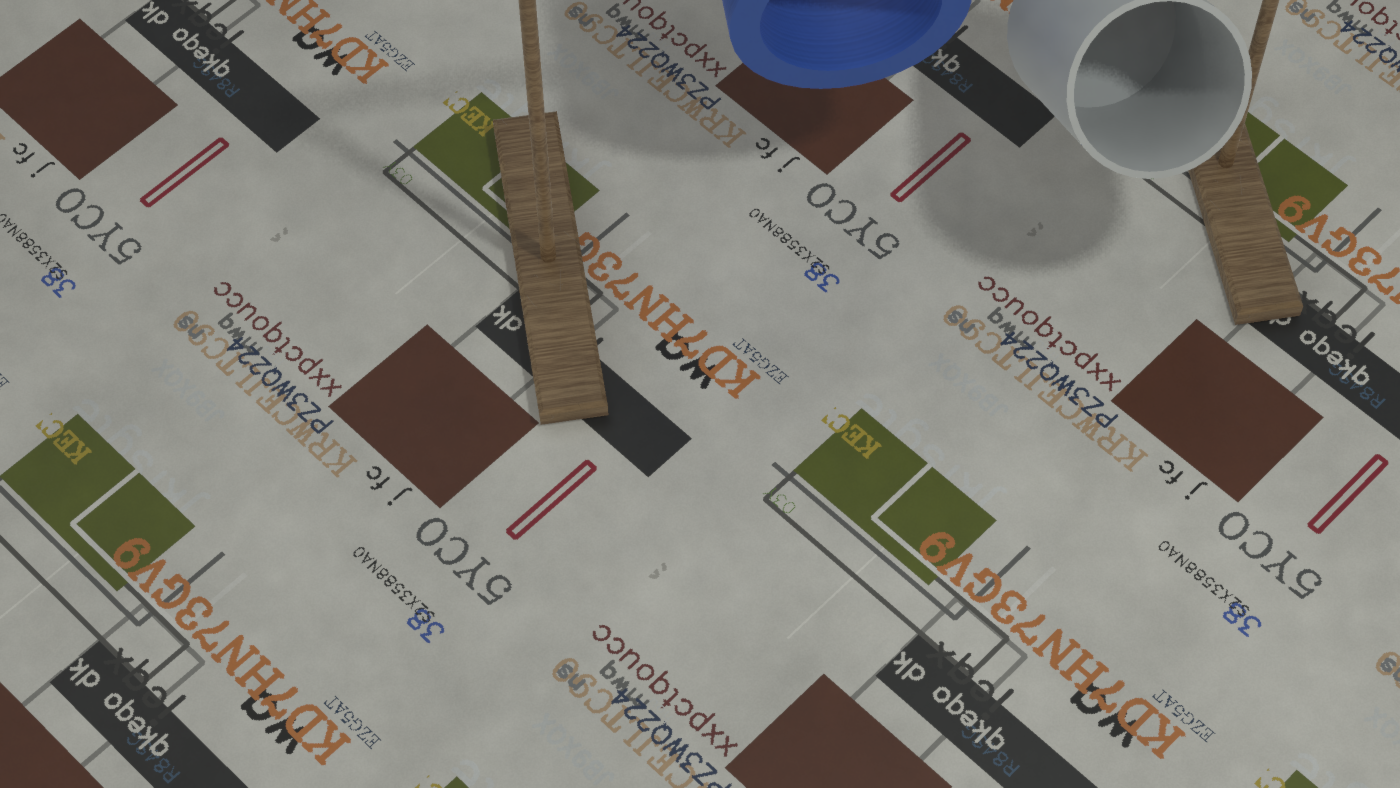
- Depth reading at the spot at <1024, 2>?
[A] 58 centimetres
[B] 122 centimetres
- [B] 122 centimetres
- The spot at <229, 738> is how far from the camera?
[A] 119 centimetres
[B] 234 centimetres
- [A] 119 centimetres
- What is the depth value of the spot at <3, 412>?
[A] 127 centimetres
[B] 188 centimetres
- [A] 127 centimetres
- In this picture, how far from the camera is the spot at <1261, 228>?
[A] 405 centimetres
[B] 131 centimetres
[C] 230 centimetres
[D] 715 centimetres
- [B] 131 centimetres
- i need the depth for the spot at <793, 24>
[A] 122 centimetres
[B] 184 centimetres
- [A] 122 centimetres
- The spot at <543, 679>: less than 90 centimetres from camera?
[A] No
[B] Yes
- [A] No
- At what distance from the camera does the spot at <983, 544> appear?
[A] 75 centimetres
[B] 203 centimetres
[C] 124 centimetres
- [C] 124 centimetres
